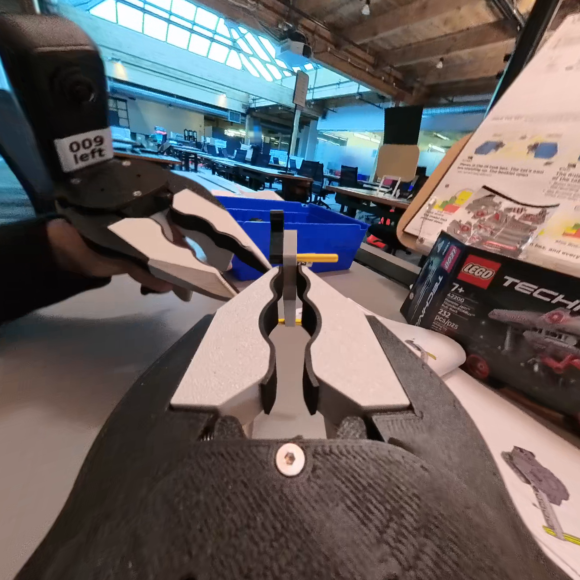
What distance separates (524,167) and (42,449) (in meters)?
0.623

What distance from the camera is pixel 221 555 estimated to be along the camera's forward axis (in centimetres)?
3.8

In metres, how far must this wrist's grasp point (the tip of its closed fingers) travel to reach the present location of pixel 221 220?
0.076

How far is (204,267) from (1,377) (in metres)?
0.196

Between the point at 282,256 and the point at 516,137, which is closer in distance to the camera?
the point at 282,256

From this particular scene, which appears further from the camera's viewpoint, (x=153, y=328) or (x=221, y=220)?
(x=153, y=328)

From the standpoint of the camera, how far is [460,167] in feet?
1.418

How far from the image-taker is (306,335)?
309 mm

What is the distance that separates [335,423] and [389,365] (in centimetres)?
2.4

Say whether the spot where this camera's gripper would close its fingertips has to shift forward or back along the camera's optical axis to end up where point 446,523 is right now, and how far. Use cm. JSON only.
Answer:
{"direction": "back", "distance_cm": 11.1}

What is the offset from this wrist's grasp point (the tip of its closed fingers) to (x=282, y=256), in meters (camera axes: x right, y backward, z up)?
(-0.004, 0.014, 0.004)

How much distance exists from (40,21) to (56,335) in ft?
0.792

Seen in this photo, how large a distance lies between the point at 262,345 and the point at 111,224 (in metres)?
0.154

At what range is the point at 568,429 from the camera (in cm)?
23.6

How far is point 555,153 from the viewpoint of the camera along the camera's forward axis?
1.134 feet

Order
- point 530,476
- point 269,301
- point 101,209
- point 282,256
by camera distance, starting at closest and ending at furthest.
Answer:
point 269,301 → point 282,256 → point 101,209 → point 530,476

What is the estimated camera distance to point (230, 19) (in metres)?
3.963

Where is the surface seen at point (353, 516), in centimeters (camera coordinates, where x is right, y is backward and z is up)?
(1.1, -4.2, -3.9)

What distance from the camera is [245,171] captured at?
150.63 inches

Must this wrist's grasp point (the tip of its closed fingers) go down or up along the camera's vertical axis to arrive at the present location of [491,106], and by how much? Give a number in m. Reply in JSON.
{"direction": "up", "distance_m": 0.482}

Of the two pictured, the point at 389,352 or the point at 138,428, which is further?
the point at 389,352

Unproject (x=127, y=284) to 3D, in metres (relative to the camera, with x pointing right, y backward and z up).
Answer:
(-0.228, -0.342, 0.008)

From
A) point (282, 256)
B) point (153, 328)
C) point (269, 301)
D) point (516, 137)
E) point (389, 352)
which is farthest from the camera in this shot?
point (516, 137)

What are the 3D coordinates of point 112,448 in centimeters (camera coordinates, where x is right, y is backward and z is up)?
(-4.0, -5.5, -3.6)

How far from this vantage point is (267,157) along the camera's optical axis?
4655 millimetres

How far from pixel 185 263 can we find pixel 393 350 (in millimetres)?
136

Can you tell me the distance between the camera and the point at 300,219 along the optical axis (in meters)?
0.644
